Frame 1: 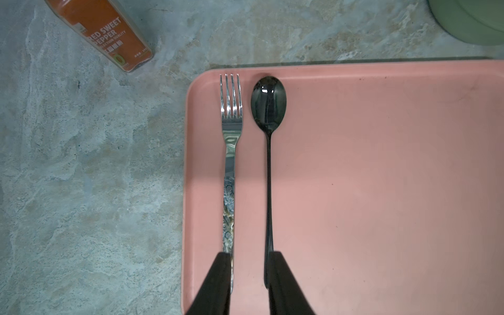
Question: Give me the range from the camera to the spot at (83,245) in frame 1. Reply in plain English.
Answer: It's roughly 20.0 centimetres from the lens.

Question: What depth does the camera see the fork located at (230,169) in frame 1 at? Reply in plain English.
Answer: Maybe 19.7 centimetres.

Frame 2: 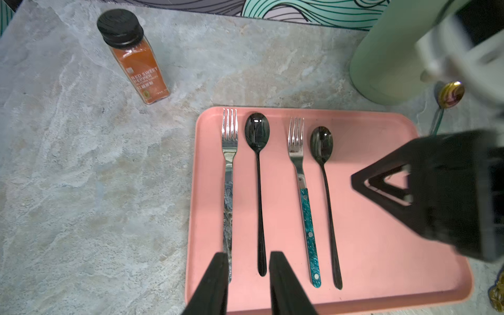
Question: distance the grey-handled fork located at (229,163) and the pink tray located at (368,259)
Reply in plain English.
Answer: My estimate is 22.7 centimetres.

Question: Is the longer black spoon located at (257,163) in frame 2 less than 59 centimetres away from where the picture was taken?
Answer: yes

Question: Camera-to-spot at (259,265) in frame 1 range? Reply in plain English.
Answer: Roughly 18.9 centimetres from the viewpoint.

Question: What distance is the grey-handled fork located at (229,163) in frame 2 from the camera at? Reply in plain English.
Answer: Close to 25.9 centimetres.

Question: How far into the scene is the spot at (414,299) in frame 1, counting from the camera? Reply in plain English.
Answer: The spot at (414,299) in frame 1 sits about 18.1 centimetres away.

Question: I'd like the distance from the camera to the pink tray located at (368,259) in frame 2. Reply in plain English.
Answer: The camera is 23.9 centimetres from the pink tray located at (368,259) in frame 2.

